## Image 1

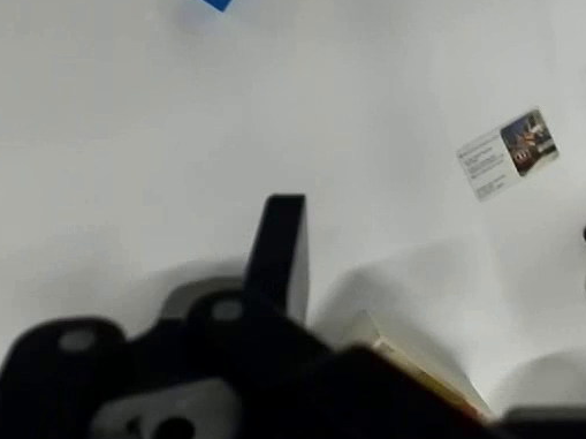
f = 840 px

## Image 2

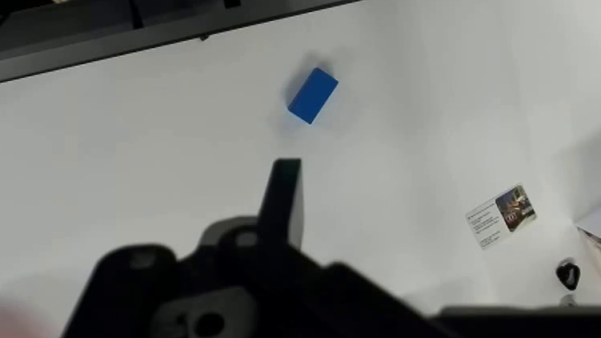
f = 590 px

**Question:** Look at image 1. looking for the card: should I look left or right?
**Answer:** Right

